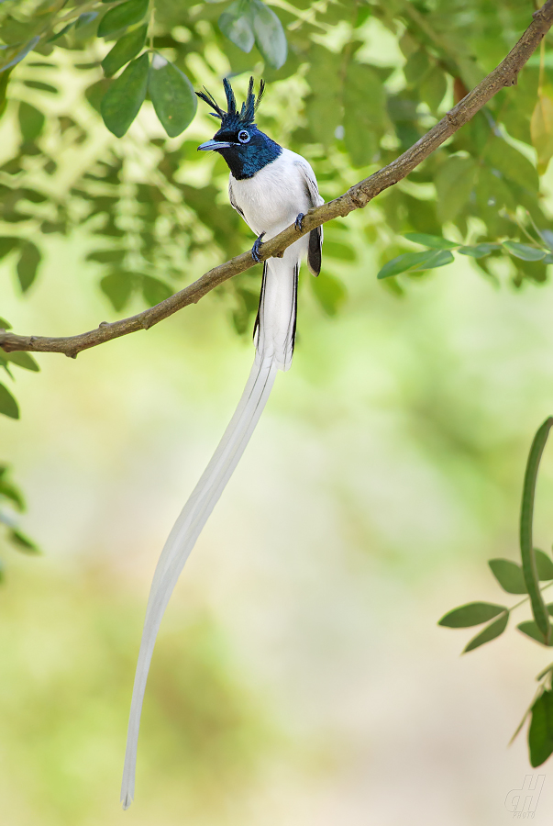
> need distance the bird at x=275, y=330 to the green leaf at x=126, y=96
[m] Digits only.
0.174
> How far into the scene is the green leaf at x=126, y=96, counting from the camera (m)? Digits only.
0.678
> What is the true 3D distance from the point at x=276, y=362 to the point at x=133, y=8 (m)? Digits only.
0.242
> depth of the point at x=304, y=185
[m] Digits only.
0.681
> Depth to the bird at x=275, y=330, please. [m] Digits only.
0.691
> What's the range from the camera to the point at x=175, y=103 (m)? Digits only.
0.675
> Distance of the point at x=133, y=8 from the lens (m)? Digits only.
0.682
